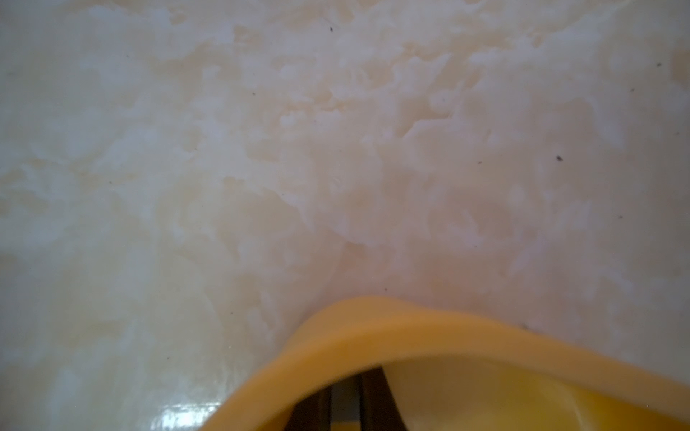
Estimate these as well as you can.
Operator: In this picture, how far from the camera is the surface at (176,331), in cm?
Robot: 9.7cm
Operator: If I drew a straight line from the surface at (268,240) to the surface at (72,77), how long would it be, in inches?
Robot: 4.1in
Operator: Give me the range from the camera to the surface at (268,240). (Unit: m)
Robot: 0.102m
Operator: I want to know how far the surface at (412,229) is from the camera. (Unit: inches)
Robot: 4.2in
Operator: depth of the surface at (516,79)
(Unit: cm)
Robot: 11.4cm
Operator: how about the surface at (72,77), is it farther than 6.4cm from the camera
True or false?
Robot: True
